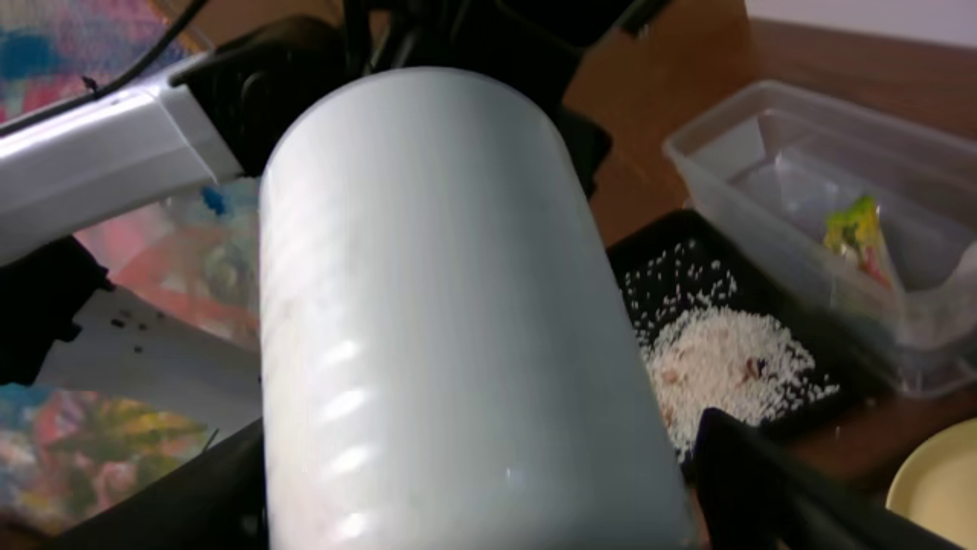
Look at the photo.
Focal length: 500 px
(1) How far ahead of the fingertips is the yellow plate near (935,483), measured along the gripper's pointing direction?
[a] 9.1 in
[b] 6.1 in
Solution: [b]
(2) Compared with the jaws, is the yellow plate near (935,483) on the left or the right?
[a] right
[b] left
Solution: [a]
